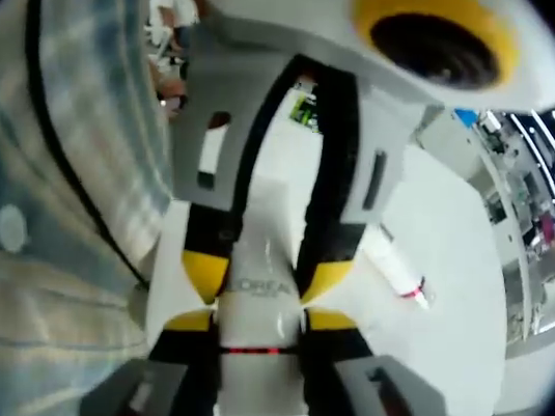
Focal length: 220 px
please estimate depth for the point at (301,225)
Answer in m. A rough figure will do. Around 0.25m.
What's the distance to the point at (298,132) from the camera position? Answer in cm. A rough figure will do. Close to 34cm.
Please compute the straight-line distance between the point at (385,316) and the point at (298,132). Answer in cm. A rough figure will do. Looks like 30cm.
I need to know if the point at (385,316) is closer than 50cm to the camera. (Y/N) Y
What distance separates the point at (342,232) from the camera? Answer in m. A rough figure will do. It's 0.09m away.
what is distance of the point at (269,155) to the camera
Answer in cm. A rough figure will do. The camera is 29cm from the point at (269,155).
